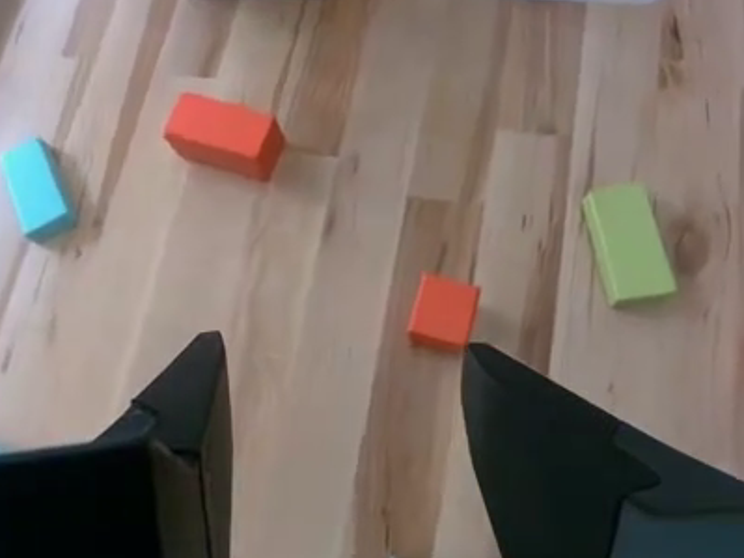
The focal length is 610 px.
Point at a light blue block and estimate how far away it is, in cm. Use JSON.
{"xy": [41, 200], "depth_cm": 36.0}
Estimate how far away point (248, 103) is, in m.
0.38
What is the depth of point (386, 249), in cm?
34.0
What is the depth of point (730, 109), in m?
0.34
